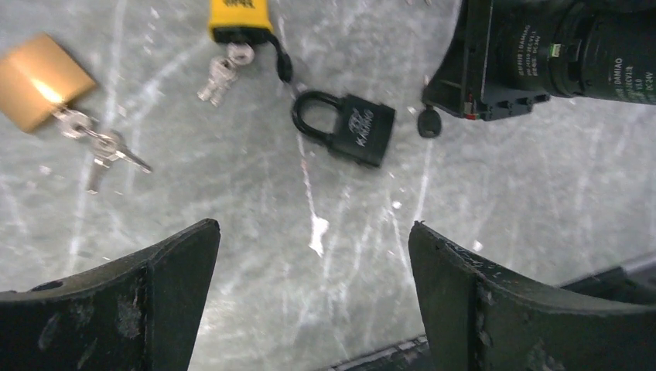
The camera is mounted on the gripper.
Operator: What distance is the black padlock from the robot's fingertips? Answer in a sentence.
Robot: I'd put it at 15.3 cm.
